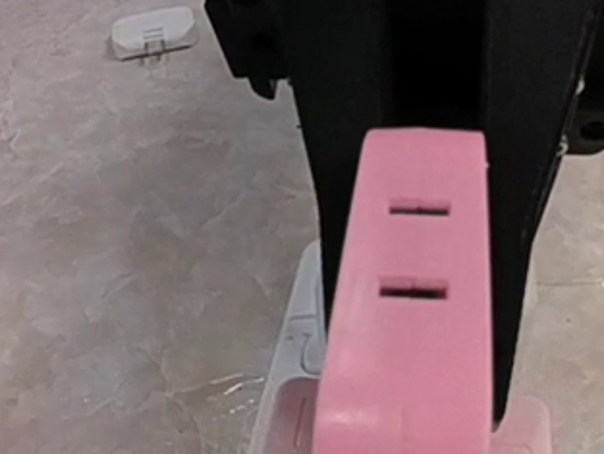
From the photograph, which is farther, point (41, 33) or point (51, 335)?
point (41, 33)

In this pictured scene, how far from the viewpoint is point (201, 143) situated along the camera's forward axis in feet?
1.29

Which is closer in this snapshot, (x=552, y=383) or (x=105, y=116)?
(x=552, y=383)

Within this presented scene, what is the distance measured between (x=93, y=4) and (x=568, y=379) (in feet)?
1.81

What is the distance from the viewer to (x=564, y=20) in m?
0.10

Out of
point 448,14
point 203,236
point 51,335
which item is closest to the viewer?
point 448,14

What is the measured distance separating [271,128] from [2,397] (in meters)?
0.22

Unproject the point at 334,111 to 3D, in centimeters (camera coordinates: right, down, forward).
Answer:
(0.5, -1.8, 10.7)

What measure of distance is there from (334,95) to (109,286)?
0.23m

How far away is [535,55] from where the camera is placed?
0.10 m

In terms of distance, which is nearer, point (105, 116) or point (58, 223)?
point (58, 223)

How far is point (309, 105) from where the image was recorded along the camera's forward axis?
0.355ft

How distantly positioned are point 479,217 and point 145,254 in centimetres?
26.6

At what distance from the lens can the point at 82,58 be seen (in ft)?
1.69

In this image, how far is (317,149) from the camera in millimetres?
107

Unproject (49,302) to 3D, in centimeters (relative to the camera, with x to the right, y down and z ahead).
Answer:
(-11.8, 3.5, 30.2)

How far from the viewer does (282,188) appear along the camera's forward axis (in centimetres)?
35.5

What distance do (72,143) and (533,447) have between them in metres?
0.36

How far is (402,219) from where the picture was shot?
2.96 inches

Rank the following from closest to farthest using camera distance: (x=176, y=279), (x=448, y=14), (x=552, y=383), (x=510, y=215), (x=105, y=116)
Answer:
1. (x=510, y=215)
2. (x=448, y=14)
3. (x=552, y=383)
4. (x=176, y=279)
5. (x=105, y=116)

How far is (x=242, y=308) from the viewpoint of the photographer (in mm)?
290

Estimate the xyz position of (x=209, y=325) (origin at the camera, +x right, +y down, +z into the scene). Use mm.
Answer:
(-39, 41, 283)

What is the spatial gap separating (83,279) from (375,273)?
26.8cm
